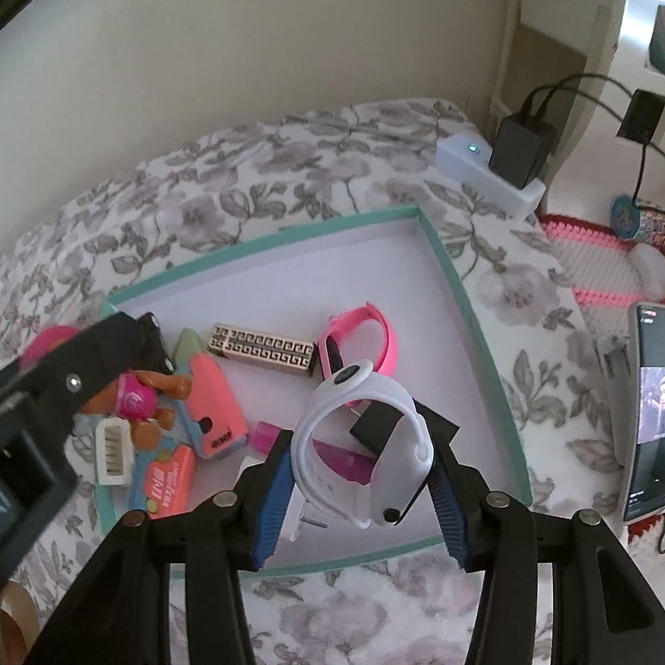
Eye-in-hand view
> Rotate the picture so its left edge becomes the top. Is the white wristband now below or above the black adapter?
above
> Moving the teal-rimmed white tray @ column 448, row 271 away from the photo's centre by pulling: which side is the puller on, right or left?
right
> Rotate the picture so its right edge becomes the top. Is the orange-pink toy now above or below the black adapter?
below
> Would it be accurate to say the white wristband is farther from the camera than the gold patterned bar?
no
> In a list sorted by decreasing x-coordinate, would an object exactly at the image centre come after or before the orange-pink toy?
before
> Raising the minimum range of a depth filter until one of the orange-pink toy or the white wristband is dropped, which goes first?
the white wristband
